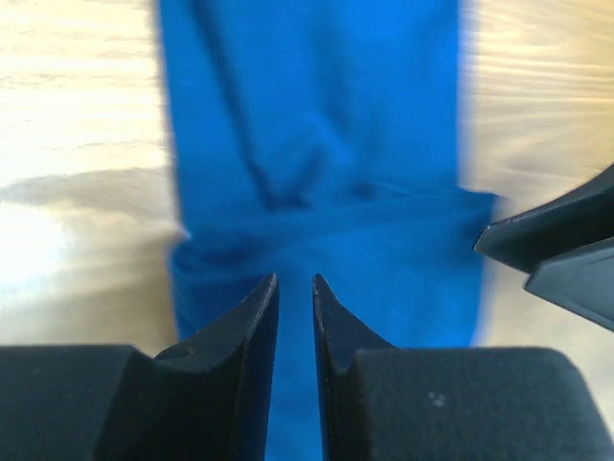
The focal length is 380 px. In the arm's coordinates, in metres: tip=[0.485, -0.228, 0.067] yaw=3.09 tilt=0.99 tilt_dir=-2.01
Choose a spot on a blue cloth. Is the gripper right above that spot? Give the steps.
Blue cloth: pixel (317, 125)
Spot straight below the gripper: (254, 274)
Error right in the image ≈ 0.033 m
Error up in the image ≈ 0.077 m
Image right, in the arm's axes = (cos(yaw), sin(yaw)) = (cos(3.09), sin(3.09)) = (-0.999, 0.052)
Image up, in the arm's axes = (-sin(yaw), cos(yaw)) = (-0.052, -0.999)
Move = error right × image right + error up × image up = 0.033 × (-0.999, 0.052) + 0.077 × (-0.052, -0.999) = (-0.037, -0.075) m
Goal = tip + move = (0.485, -0.228) + (-0.037, -0.075) = (0.448, -0.303) m
Length of the move = √((-0.037)² + (-0.075)²) = 0.084 m
Lined up (within 0.02 m)? 0.084 ≥ 0.02, so no
